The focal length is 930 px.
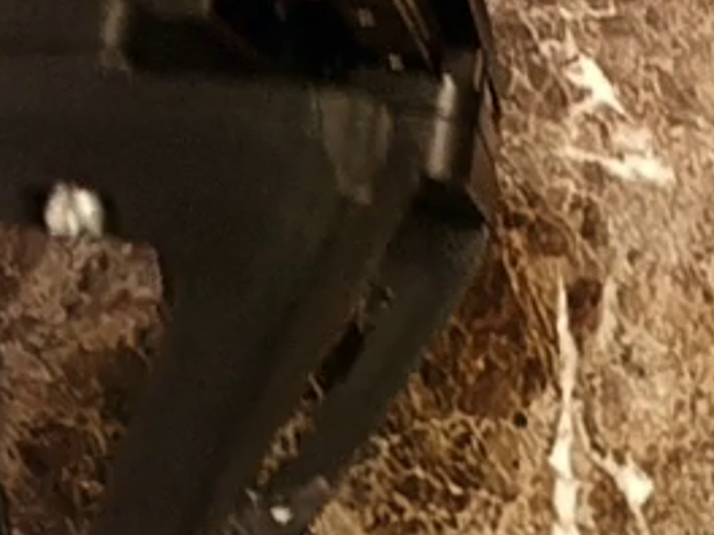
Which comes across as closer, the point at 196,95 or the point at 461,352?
the point at 196,95

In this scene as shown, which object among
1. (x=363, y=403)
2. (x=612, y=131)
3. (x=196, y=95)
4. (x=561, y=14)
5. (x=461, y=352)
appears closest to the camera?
(x=196, y=95)

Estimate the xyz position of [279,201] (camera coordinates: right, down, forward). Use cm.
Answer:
(-0.6, -0.5, 7.0)

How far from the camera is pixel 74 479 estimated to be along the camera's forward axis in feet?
0.628

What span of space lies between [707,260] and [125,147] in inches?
6.30

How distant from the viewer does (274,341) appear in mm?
74

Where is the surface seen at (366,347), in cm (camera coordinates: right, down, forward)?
(0.2, 1.5, 17.2)

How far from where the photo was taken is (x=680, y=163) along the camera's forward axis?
0.214 metres

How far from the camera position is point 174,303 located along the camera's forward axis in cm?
7.5

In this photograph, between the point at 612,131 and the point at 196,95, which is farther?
the point at 612,131

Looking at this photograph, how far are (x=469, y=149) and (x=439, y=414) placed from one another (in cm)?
8.0

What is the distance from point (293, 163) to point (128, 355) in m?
0.148

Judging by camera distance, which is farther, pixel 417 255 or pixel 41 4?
pixel 417 255

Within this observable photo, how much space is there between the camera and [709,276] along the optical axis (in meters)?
0.197

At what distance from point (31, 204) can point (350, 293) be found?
29mm

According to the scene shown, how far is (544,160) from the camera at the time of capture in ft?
0.718

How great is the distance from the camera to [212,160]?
0.232 ft

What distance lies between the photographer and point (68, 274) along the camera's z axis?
221mm

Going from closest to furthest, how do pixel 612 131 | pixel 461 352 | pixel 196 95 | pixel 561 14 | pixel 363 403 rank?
1. pixel 196 95
2. pixel 363 403
3. pixel 461 352
4. pixel 612 131
5. pixel 561 14

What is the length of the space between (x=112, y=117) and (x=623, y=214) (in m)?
0.158

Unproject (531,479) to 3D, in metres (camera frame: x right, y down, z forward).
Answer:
(0.035, 0.041, 0.179)

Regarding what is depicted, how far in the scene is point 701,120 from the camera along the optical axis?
22.0cm

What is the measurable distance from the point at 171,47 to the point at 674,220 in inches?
6.02
